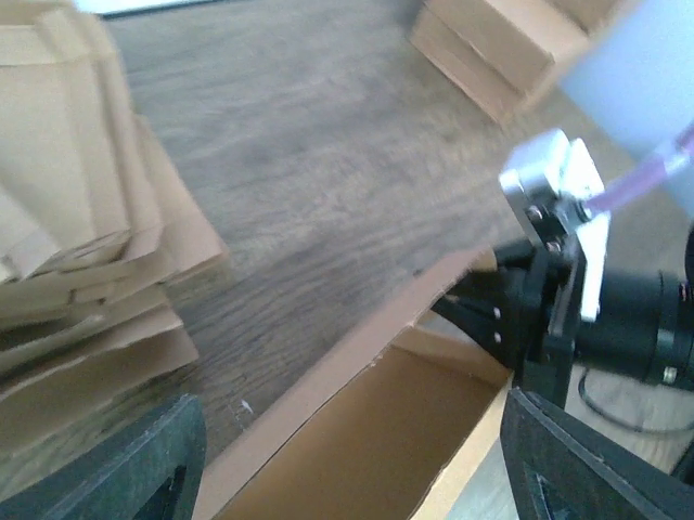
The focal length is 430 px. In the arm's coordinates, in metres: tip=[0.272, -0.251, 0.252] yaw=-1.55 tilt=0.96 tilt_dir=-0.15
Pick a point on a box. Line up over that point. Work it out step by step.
Box: pixel (384, 430)
Where the gripper would land: (276, 470)
Gap right in the image ≈ 0.064 m
Gap up in the image ≈ 0.023 m
Image right, in the arm's axes = (cos(yaw), sin(yaw)) = (cos(-1.55), sin(-1.55)) = (0.021, -1.000)
Image up, in the arm's axes = (-sin(yaw), cos(yaw)) = (1.000, 0.021)
Move = gap right · image right + gap up · image up = 0.064 · (0.021, -1.000) + 0.023 · (1.000, 0.021) = (0.024, -0.064) m
New position = tip + move = (0.272, -0.251) + (0.024, -0.064) = (0.296, -0.315) m
Length of the move = √(0.024² + (-0.064)²) = 0.068 m
Lined up before the move (within 0.02 m)? 0.068 ≥ 0.02, so no
